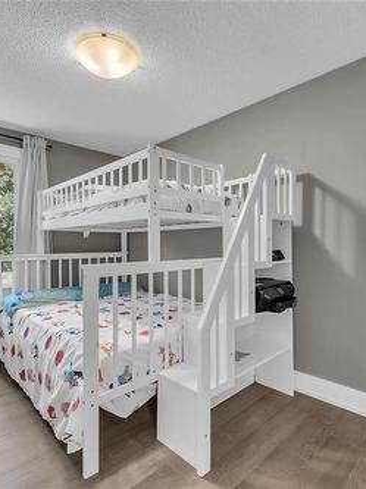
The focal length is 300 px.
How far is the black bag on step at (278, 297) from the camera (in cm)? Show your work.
Opposite edges: (255, 296), (296, 297)
Physical size: about 27.5 cm
Size in pixels = sqrt((296 - 255)^2 + (297 - 296)^2) = 41 px
Distance from the camera = focal length * physical size / size in pixels = 300 * 27.5 / 41 = 201.2 cm
